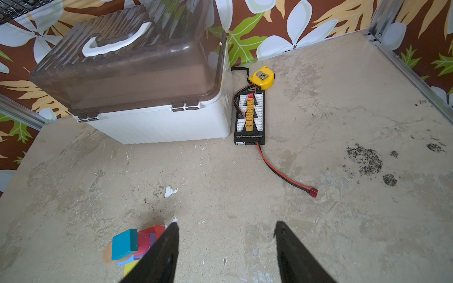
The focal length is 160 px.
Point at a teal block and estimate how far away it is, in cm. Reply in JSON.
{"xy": [125, 245], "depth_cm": 22.8}
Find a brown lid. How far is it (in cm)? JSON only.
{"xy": [156, 71], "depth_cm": 22.9}
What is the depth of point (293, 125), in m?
0.351
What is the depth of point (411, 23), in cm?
38.5
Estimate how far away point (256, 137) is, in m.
0.340
